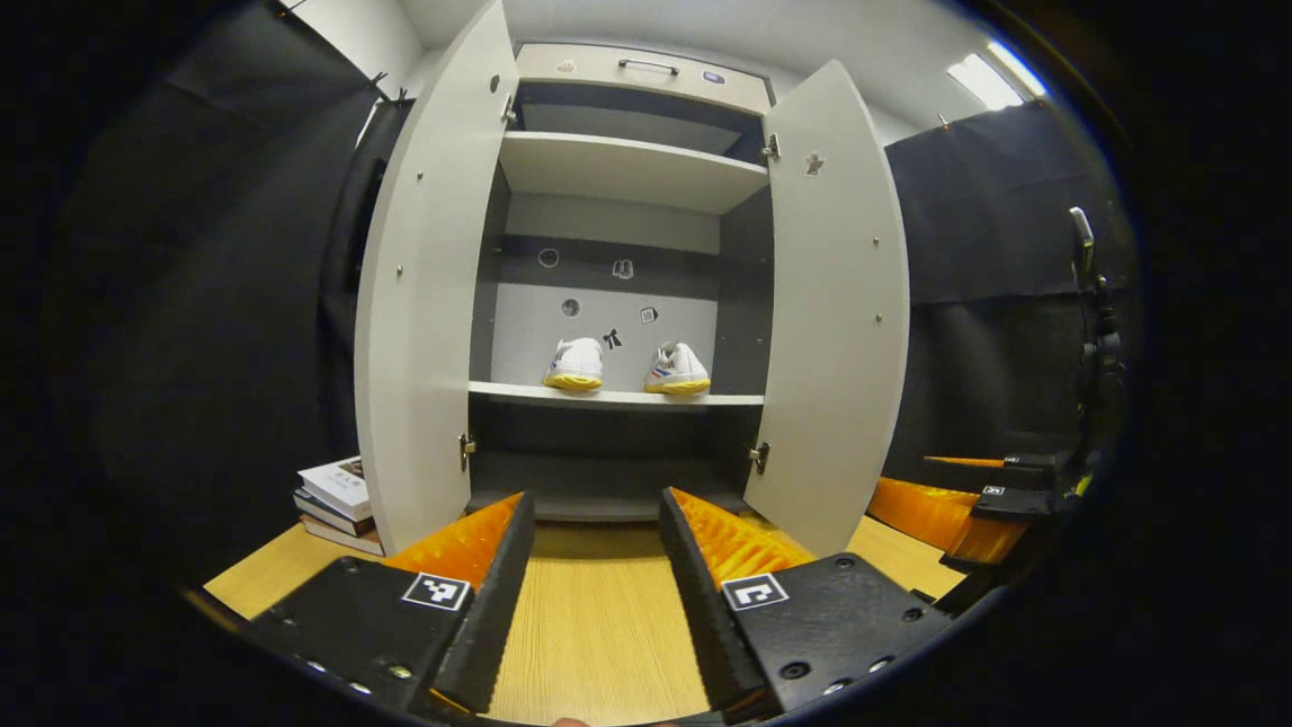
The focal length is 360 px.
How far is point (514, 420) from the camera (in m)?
0.69
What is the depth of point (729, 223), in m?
0.71
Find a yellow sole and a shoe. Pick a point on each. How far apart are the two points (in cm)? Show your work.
Yellow sole: at (568, 382), depth ≈ 46.5 cm
Shoe: at (678, 377), depth ≈ 46.4 cm
Offset in the image plane ≈ 14.5 cm
Depth offset = 46.5 - 46.4 = 0.1 cm
Distance = √(offset in the image plane² + depth offset²) = √(14.5² + 0.1²) = 14.5 cm
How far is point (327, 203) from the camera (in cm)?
68.7
